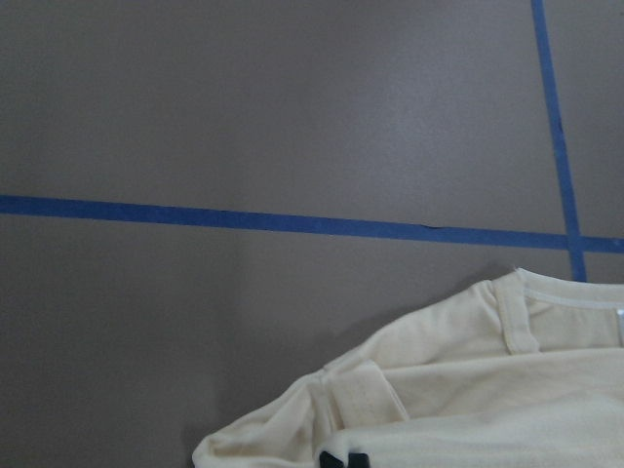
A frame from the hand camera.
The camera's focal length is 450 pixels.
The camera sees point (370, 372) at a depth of 0.234 meters.
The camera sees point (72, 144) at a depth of 0.255 meters.
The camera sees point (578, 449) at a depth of 0.233 meters.
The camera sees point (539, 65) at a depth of 0.323 meters.
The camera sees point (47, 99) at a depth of 0.259 meters.
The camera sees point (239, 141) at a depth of 0.271 meters.
